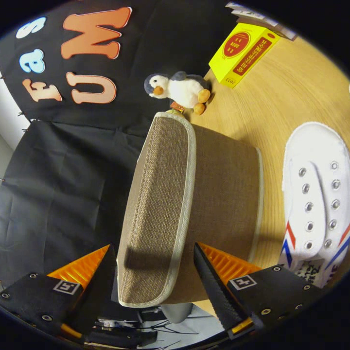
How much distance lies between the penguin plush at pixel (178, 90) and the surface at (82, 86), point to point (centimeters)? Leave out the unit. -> 64
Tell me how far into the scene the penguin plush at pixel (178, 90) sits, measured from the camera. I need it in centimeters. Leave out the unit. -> 44
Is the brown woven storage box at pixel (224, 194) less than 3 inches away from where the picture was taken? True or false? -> false
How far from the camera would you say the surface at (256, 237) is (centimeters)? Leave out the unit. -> 20
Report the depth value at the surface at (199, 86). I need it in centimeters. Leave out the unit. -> 42
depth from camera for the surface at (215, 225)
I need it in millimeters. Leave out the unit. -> 170
